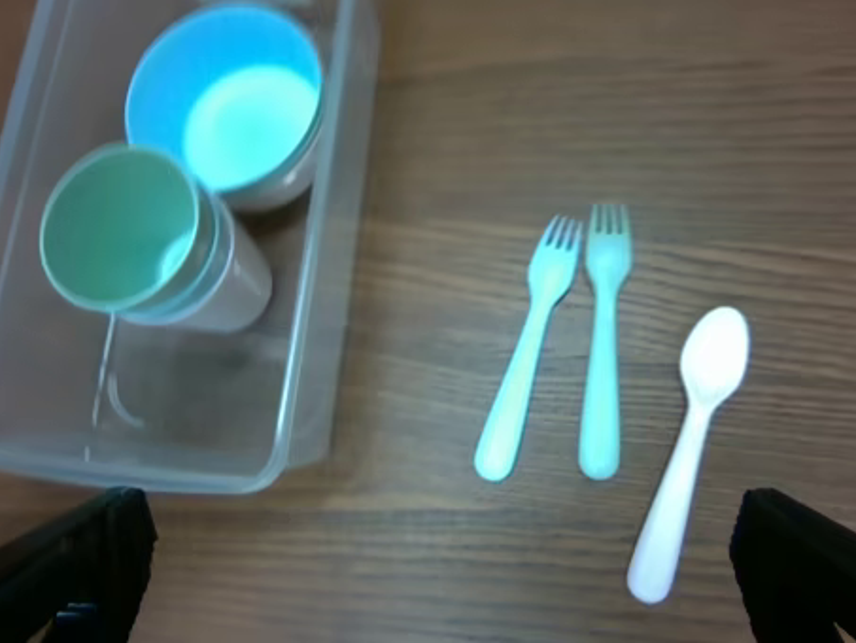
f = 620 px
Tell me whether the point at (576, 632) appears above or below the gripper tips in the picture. below
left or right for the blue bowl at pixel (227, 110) left
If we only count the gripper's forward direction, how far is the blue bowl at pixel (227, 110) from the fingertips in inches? 13.6
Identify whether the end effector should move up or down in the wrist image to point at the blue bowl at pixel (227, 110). up
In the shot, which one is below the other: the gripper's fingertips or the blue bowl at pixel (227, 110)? the gripper's fingertips
